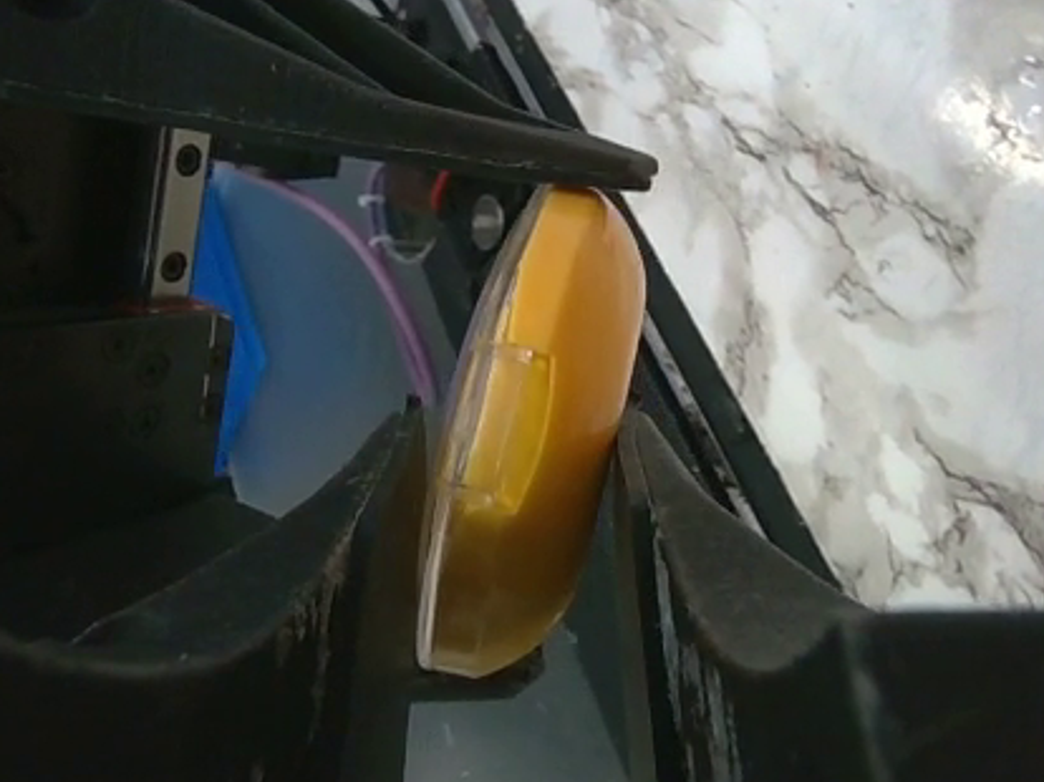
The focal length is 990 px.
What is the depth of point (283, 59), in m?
0.126
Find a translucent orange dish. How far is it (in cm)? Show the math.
Location: (548, 351)
Edges: (468, 675), (589, 190)
Size in pixels = √((589 − 468)² + (675 − 190)²) = 500 px
Physical size ≈ 6.5 cm
Depth = focal length × physical size / size in pixels = 990 × 6.5 / 500 = 12.9 cm
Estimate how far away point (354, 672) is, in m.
0.081
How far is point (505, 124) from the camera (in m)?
0.135
